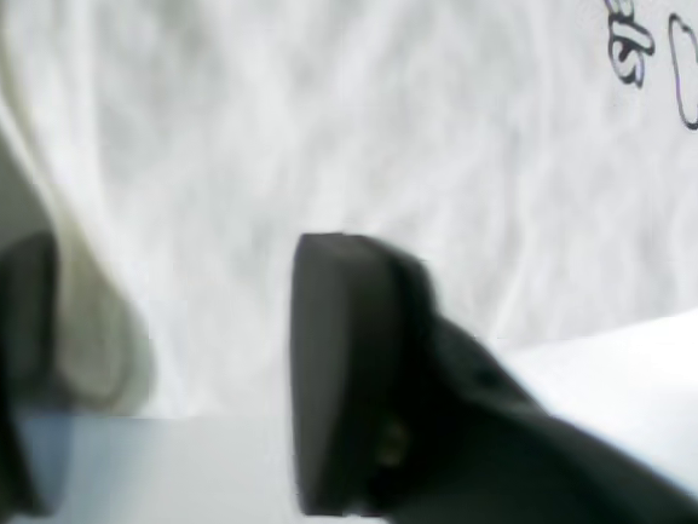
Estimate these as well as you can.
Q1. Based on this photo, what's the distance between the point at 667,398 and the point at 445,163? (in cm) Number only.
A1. 13.6

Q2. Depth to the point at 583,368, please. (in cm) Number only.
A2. 21.4

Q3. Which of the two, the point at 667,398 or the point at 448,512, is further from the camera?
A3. point at 667,398

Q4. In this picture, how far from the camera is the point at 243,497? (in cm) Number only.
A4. 12.4

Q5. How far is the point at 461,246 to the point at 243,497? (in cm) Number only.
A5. 8.3

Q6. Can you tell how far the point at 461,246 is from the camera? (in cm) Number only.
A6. 17.2

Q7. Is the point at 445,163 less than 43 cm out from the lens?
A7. yes

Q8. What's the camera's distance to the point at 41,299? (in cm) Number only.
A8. 9.4

